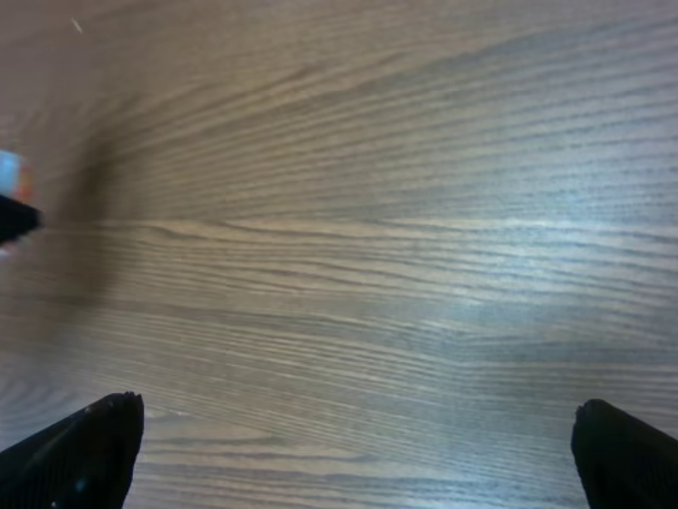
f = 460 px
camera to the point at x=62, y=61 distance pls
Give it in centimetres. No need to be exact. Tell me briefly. Its depth is about 48cm.
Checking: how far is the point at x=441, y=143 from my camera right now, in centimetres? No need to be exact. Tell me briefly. It's roughly 31cm from the lens.
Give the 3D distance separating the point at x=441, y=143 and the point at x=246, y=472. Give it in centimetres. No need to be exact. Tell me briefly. Around 29cm, point to point.
